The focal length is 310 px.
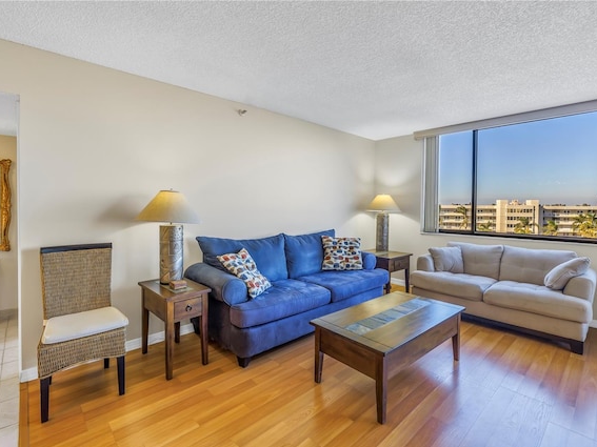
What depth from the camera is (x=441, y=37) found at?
2.12 metres

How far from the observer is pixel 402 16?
1886 mm

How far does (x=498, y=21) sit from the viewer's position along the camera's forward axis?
76.8 inches

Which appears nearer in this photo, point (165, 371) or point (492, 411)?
point (492, 411)

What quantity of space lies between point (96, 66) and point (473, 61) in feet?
9.98

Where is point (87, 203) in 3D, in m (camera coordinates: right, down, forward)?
(-1.74, -0.16, 2.49)

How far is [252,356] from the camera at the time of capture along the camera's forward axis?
2485mm

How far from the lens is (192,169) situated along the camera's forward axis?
307 cm

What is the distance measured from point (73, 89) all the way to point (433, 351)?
3722 millimetres

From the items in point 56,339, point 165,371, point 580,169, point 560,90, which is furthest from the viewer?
point 580,169

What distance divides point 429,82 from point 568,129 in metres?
2.15

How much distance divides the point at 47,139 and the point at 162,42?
115 centimetres

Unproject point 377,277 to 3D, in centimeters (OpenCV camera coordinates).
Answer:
(93, 63, 365)

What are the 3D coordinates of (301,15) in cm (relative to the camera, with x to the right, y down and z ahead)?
(2, -127, 187)

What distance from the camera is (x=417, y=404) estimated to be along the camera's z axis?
2.03 metres

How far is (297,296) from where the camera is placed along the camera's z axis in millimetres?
2771

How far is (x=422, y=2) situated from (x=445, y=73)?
3.48 ft

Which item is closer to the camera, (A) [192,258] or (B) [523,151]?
(A) [192,258]

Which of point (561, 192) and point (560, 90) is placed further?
point (561, 192)

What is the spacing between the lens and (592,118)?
3.55 meters

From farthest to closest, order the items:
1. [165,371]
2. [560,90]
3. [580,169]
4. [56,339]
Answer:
[580,169] > [560,90] > [165,371] > [56,339]

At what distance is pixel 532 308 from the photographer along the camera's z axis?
2.96 m

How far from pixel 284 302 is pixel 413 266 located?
300 centimetres
